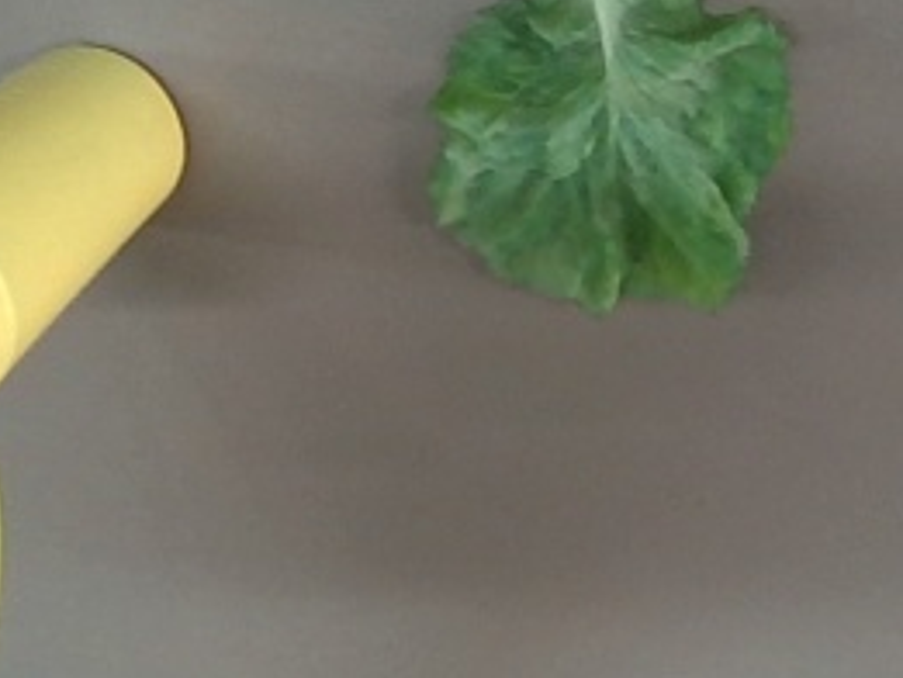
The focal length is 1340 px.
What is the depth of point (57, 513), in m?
0.54
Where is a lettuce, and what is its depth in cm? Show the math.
Location: (614, 112)
Edge pixels: (474, 18), (790, 120)
Size in pixels = √((790 − 474)² + (120 − 18)²) = 332 px
True size ≈ 10.8 cm
Distance from the camera = focal length × true size ÷ size in pixels = 1340 × 10.8 ÷ 332 = 43.6 cm
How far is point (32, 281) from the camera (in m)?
0.35
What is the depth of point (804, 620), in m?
0.53
